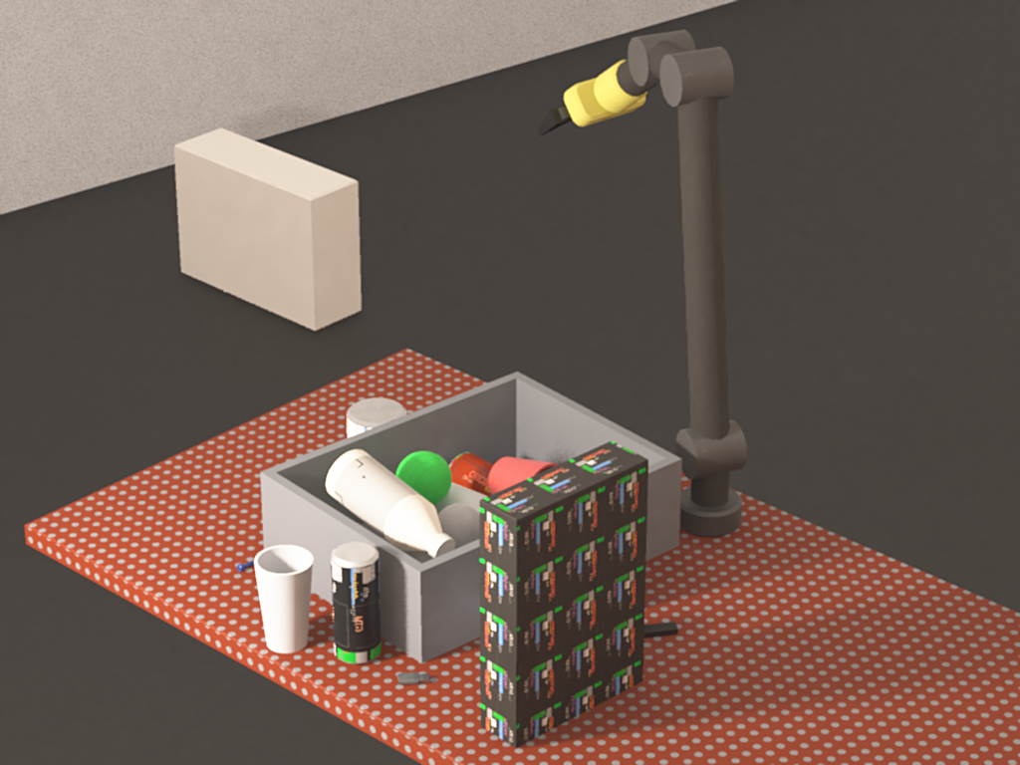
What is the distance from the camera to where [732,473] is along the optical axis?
17.004ft

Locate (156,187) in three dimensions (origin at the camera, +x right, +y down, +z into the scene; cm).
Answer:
(-79.3, -43.7, 635.2)

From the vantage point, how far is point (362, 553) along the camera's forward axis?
314.2 cm

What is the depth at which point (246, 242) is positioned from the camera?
575.8 centimetres

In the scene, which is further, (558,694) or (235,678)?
(235,678)

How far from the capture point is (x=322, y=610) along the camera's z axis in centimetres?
328.9

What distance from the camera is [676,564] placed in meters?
3.381

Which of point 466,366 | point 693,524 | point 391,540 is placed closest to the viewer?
point 391,540

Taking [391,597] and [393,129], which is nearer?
[391,597]

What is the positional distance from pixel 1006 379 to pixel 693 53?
241.5 cm

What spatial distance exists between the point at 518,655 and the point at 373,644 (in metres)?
0.251

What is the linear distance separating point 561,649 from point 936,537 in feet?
6.777

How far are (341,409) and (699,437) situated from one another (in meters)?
0.565

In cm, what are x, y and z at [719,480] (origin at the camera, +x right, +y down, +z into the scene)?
(25.3, 11.9, 341.7)

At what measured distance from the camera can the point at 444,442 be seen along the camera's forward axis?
3506 millimetres

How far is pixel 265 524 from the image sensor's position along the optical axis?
336.4cm

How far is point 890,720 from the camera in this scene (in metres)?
3.087

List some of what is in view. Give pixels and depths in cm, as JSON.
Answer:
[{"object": "can", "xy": [356, 603], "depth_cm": 314.4}, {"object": "ball", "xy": [460, 523], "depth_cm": 324.9}]
